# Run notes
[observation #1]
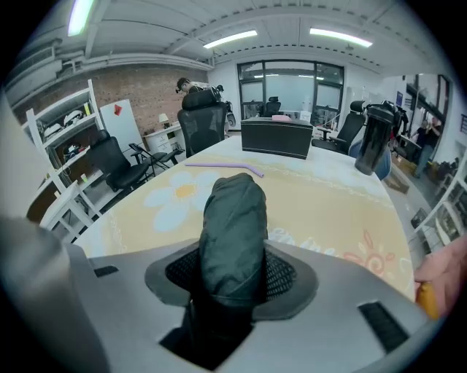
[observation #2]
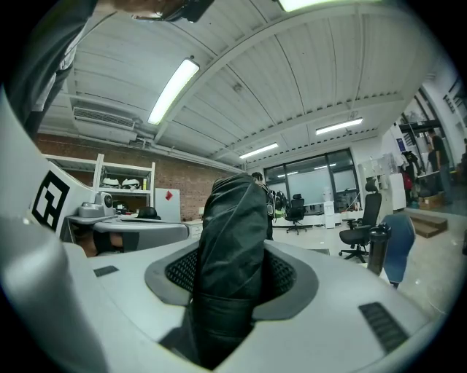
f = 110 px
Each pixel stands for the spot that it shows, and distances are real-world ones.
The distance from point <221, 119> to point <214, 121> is 0.6 ft.
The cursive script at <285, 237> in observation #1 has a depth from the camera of 0.4 ft.
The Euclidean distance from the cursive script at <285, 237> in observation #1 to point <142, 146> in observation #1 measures 8.6 ft.
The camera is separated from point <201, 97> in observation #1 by 2.9 ft.
